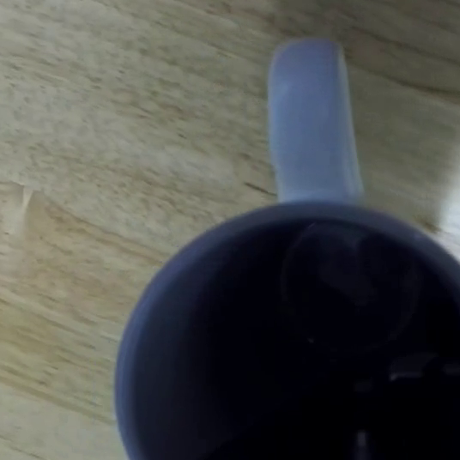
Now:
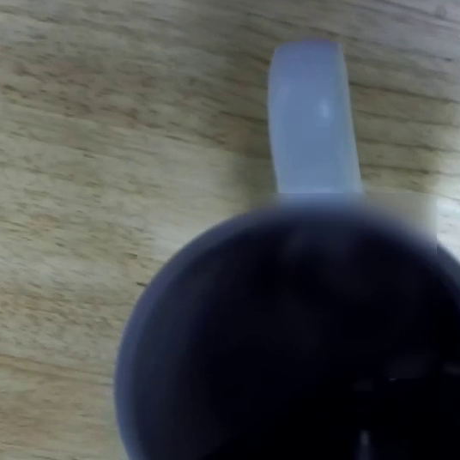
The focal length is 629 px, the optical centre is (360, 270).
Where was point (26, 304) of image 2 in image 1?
[141, 188]
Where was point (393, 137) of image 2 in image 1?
out of view
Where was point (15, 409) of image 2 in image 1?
[115, 287]
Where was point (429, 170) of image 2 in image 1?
out of view
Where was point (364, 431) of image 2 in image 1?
on the gripper
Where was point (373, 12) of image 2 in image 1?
out of view
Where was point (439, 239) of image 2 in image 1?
out of view
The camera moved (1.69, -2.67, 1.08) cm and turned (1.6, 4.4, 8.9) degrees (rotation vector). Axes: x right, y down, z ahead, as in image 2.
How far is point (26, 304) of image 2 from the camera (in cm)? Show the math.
In image 1: (141, 188)
Lens distortion: small
With the camera's turn undone = (141, 188) rotated by (-1.6, -4.4, -8.9) degrees = (77, 243)
Shift in y = 243 − 304 = -61 px
Pixels from centre = 243 − 270 = -27 px
Depth = (focal length × move down − pixels from centre × move ahead) / shift = (629 × (-2.67) − (-27) × 1.08) / (-61) = (-1679.43 − (-29.16)) / (-61) = -1650.27 / (-61) = 27.1 cm
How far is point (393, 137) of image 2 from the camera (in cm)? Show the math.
In image 1: out of view, so can't triangulate
Estimated depth ≈ 24.7 cm
